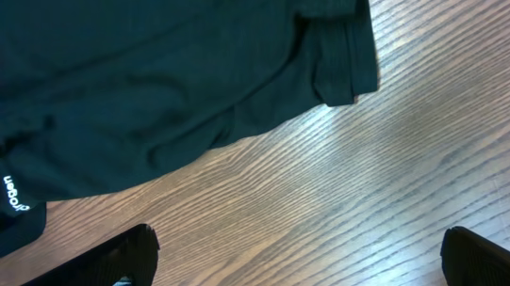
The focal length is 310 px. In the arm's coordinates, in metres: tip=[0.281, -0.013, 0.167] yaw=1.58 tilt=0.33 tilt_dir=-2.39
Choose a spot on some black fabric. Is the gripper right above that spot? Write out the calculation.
Black fabric: at (166, 56)
Where the gripper would land: (346, 132)
Offset right in the picture ≈ -0.176 m
Offset up in the picture ≈ 0.067 m
Picture right, in the arm's axes = (cos(yaw), sin(yaw)) = (cos(1.58), sin(1.58)) = (-0.009, 1.000)
Picture up, in the arm's axes = (-sin(yaw), cos(yaw)) = (-1.000, -0.009)
Move = offset right × picture right + offset up × picture up = -0.176 × (-0.009, 1.000) + 0.067 × (-1.000, -0.009) = (-0.065, -0.177) m
New position = tip + move = (0.281, -0.013) + (-0.065, -0.177) = (0.216, -0.190) m
Distance to move = √((-0.065)² + (-0.177)²) = 0.189 m
Lined up (within 0.02 m)? 0.189 ≥ 0.02, so no
